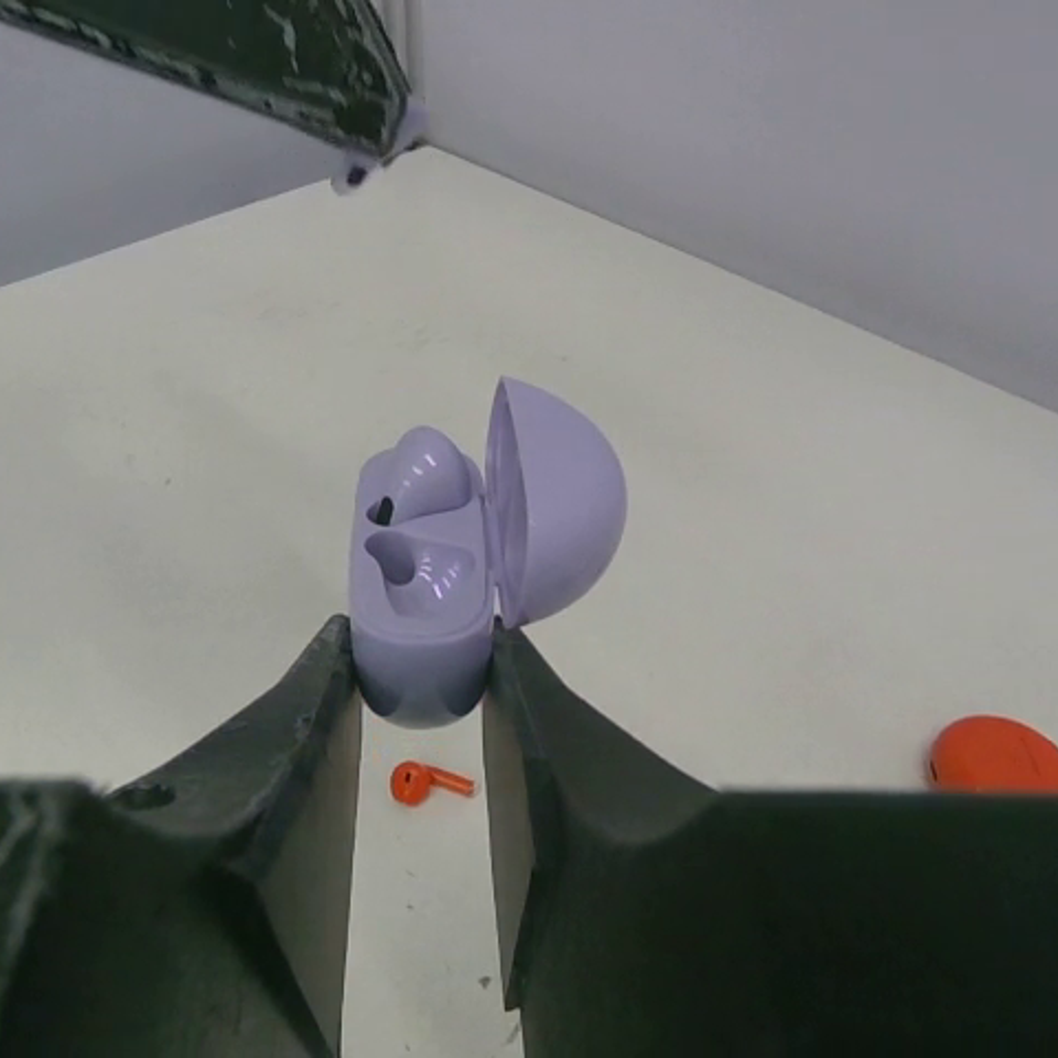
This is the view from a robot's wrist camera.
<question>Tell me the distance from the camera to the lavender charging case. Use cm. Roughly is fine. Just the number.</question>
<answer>13</answer>
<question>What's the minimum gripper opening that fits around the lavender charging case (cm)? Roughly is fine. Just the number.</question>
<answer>5</answer>
